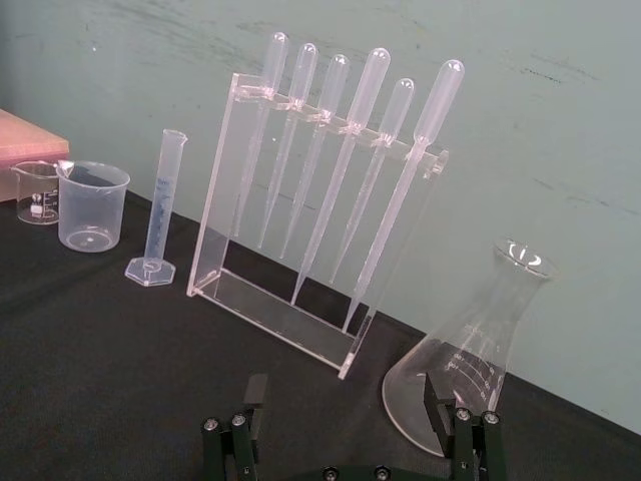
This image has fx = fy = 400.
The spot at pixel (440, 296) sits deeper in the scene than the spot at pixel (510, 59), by one hundred forty-four millimetres.
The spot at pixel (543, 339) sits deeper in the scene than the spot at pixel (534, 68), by one hundred fourteen millimetres.
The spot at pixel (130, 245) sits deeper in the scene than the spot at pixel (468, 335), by one hundred thirty-nine millimetres.
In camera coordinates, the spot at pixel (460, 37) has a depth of five hundred twenty-six millimetres.
